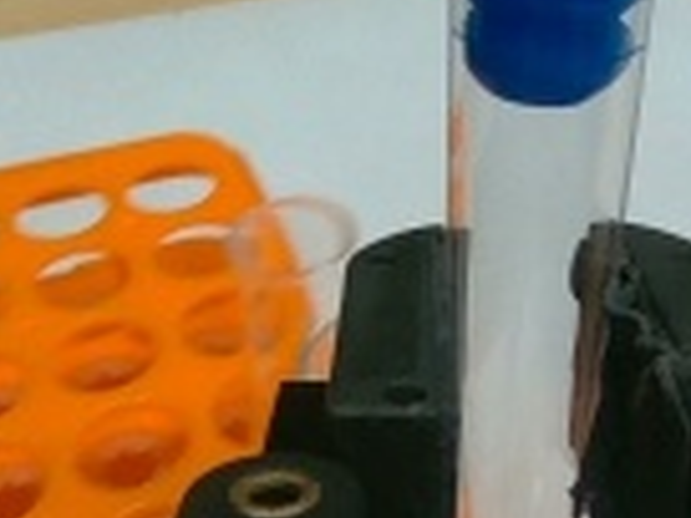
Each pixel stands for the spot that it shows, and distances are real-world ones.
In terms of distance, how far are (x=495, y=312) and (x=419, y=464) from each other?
0.013m

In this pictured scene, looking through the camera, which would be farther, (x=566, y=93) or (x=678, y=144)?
(x=678, y=144)

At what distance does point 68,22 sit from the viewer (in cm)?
43.1

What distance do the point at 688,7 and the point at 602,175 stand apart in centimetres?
35.4

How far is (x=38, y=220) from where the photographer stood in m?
0.243

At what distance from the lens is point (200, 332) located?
203 mm

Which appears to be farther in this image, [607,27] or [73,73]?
[73,73]

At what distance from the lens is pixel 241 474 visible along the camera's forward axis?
0.244 feet

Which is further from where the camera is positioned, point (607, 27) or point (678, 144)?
point (678, 144)

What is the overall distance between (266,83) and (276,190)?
5.8 cm

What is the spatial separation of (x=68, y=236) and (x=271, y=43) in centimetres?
17.3

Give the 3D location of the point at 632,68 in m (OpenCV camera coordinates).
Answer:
(0.018, -0.012, 0.066)

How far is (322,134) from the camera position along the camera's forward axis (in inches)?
13.20

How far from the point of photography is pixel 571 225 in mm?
70

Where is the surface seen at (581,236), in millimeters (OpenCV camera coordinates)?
(15, -1, 71)

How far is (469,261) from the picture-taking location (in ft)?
0.241

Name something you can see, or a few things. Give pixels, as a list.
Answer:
- clear test tube (556,154)
- uncapped clear tube (287,271)

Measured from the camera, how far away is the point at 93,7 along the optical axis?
1.448 feet
